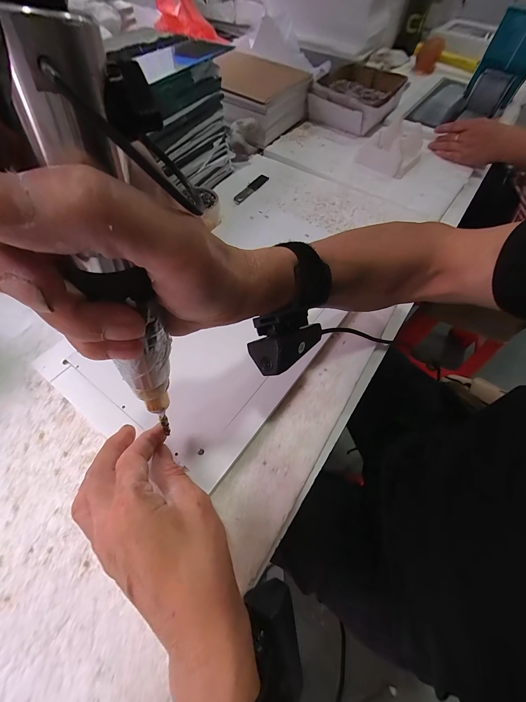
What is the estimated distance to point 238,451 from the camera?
0.287 metres

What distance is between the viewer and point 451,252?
0.255 m

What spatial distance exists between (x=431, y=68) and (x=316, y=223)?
3.062ft

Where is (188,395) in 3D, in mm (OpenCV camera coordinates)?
(-79, 47, 300)

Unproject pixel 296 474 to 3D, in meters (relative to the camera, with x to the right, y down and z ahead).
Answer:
(0.034, 0.123, 0.284)

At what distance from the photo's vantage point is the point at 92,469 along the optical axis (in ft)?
0.700

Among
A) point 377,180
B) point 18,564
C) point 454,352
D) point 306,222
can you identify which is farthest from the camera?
point 454,352

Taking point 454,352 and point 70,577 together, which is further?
point 454,352

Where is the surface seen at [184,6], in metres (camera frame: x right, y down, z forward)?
(-0.206, -0.901, 0.743)

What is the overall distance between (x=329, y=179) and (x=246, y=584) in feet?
2.163

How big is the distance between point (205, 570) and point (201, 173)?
0.549 metres

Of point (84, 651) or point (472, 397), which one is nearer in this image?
point (84, 651)

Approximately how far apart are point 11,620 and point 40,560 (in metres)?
0.038

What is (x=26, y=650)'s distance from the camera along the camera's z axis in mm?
214

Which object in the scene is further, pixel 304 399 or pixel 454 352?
pixel 454 352

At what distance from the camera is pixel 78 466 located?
282 millimetres

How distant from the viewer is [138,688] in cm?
20.6

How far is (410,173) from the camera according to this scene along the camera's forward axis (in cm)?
58.8

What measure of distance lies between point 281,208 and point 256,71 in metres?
0.454

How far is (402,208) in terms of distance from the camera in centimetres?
54.0

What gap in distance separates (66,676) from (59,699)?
0.037 ft

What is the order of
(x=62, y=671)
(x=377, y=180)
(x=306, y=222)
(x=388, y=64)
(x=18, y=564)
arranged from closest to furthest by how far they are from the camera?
1. (x=62, y=671)
2. (x=18, y=564)
3. (x=306, y=222)
4. (x=377, y=180)
5. (x=388, y=64)

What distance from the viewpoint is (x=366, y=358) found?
0.361 m
